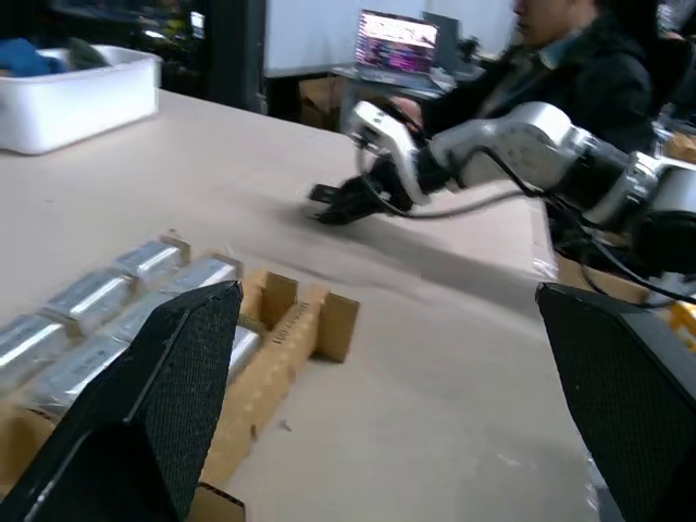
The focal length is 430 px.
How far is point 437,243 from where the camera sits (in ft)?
1.50

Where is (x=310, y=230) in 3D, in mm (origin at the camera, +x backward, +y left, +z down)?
(-441, 38, -35)

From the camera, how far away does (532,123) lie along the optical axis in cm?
33.8

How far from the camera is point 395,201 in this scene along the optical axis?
42.6 centimetres

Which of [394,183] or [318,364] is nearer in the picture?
[318,364]

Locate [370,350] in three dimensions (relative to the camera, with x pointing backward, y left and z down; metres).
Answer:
(-0.306, -0.016, 0.062)

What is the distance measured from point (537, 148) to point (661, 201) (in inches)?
3.92

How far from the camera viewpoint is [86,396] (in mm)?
60

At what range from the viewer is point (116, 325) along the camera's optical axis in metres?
0.23

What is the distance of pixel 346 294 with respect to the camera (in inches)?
14.12

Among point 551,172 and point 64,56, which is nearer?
point 551,172

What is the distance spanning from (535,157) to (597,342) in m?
0.31

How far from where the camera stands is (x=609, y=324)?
0.246 ft

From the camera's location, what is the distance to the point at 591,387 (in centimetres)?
8.0

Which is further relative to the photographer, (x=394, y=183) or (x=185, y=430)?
(x=394, y=183)

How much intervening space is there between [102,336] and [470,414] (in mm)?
218

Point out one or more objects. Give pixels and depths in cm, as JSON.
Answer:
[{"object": "dark jacket", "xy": [593, 56], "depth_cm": 84.7}]

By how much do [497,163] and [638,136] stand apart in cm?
61.9
